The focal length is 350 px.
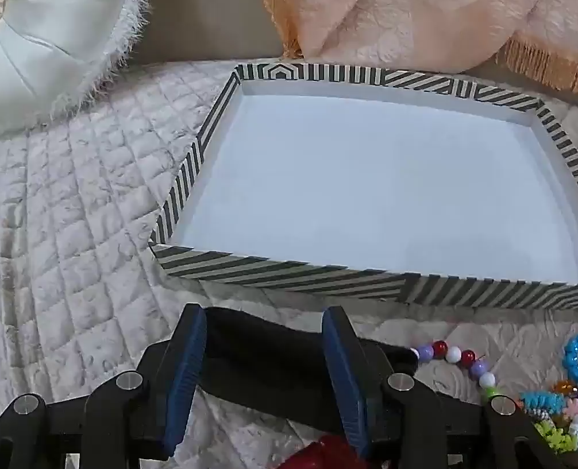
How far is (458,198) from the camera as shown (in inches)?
9.92

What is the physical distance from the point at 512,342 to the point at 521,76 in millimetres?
365

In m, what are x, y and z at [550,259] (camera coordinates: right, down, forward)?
(0.197, 0.018, 0.213)

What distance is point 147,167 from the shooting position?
29.9 cm

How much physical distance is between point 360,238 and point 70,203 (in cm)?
24.7

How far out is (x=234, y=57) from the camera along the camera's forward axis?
46.8cm

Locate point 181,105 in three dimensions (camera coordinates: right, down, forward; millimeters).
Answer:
(-117, -143, 361)

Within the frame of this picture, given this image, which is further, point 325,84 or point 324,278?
point 325,84

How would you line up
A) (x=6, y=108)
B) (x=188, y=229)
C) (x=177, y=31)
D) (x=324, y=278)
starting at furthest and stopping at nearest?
(x=177, y=31), (x=6, y=108), (x=188, y=229), (x=324, y=278)

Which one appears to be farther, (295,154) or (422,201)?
(295,154)

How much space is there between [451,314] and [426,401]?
14.3cm

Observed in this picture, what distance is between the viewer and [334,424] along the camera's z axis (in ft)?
0.467

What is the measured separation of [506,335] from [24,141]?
0.530 m

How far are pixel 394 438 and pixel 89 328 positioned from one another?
0.665 feet

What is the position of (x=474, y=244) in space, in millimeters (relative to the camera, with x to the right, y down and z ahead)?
(131, 7, 226)

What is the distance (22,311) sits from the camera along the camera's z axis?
0.203 m

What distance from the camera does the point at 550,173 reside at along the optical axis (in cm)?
26.9

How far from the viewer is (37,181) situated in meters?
0.297

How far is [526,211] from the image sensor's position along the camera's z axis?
24.2 centimetres

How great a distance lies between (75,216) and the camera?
26.4cm

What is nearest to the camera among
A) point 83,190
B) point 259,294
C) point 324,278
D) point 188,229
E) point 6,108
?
point 324,278

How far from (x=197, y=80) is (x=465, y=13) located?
339 mm

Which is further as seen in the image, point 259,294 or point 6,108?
point 6,108
